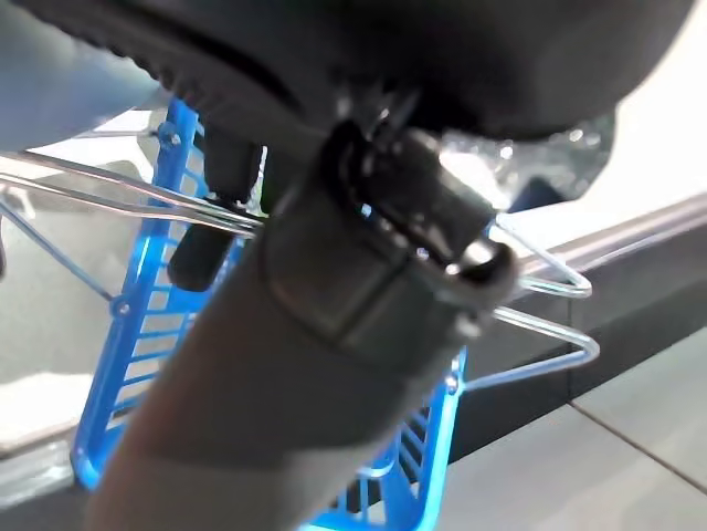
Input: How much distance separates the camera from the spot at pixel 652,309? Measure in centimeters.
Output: About 68.1 centimeters.
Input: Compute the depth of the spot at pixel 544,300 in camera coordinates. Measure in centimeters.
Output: About 59.0 centimeters.
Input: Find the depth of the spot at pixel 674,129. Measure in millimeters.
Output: About 768 millimeters.
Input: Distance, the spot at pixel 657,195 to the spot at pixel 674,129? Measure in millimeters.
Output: About 152 millimeters.
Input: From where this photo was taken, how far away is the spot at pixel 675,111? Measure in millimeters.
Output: About 753 millimeters.
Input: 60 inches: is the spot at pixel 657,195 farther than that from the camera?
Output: No.
